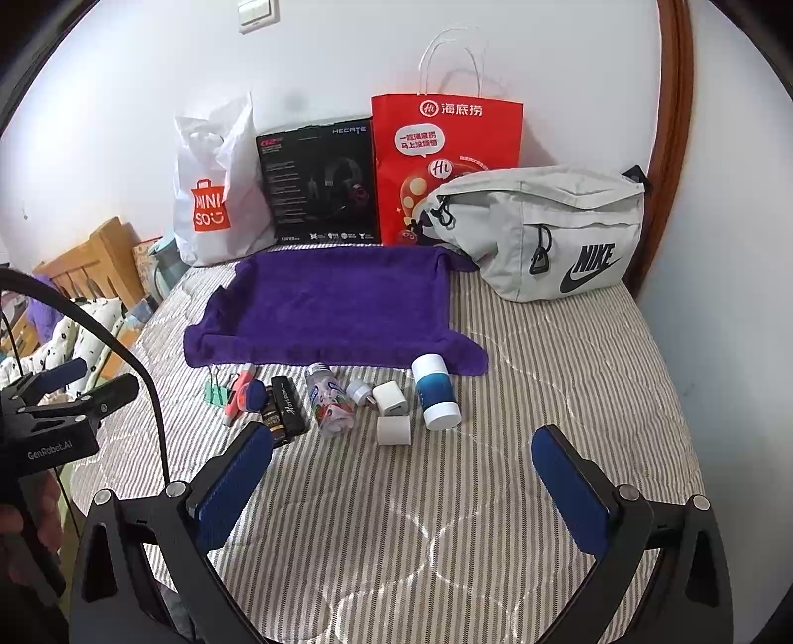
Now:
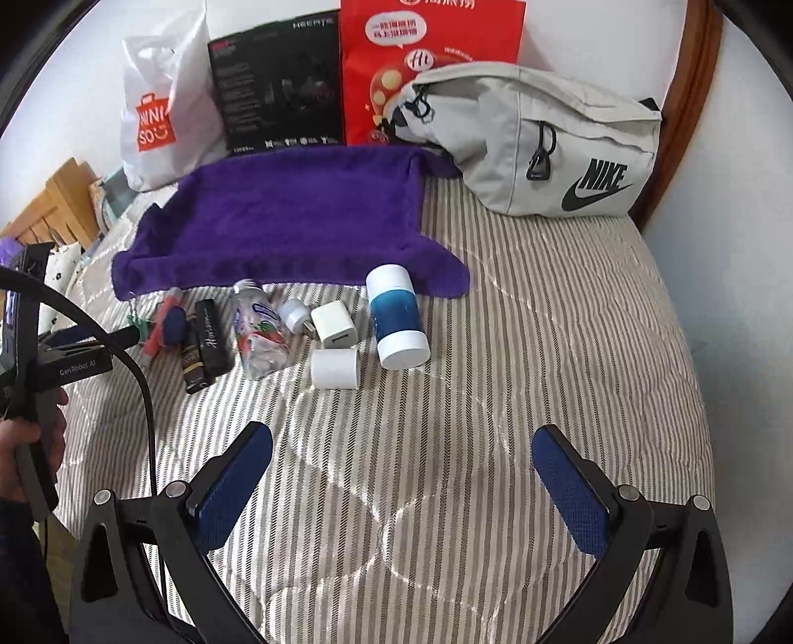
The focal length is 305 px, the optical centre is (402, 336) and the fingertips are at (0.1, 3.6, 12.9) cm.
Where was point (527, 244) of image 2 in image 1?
[533, 326]
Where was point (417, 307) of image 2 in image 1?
[450, 384]
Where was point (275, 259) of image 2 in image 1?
[337, 348]
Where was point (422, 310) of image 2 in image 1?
[453, 386]
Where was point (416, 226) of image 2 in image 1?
[445, 321]
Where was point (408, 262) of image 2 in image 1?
[442, 351]
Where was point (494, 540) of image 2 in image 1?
[513, 550]
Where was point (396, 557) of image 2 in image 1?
[440, 563]
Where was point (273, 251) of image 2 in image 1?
[331, 340]
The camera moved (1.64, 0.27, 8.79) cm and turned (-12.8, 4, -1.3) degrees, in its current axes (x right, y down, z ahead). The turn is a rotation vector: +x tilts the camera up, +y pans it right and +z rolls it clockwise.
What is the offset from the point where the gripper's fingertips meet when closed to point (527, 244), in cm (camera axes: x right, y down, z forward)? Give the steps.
Match in image 1: (533, 326)
Lens distortion: too large to triangulate
Depth by eye ~ 30.6 cm
Right of the camera ~ 13.8 cm
Down from the camera ~ -10.1 cm
From the fingertips = (right, down, depth) - fingertips = (13.8, -10.1, 30.6) - (0.1, 3.6, 12.9) = (13.7, -13.7, 17.7) cm
Between the fingers? no
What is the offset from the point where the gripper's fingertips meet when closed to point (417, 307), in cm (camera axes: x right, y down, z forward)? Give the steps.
Match in image 1: (450, 384)
Lens distortion: too large to triangulate
Depth by eye ~ 22.5 cm
Right of the camera = (x - centre x) * depth / focal length = (417 - 402) * 22.5 / 305 = 1.1 cm
Down from the camera = (y - centre y) * depth / focal length = (307 - 336) * 22.5 / 305 = -2.1 cm
From the fingertips = (right, down, depth) - fingertips = (1.1, -2.1, 22.5) - (0.1, 3.6, 12.9) = (1.0, -5.7, 9.6) cm
Between the fingers? no
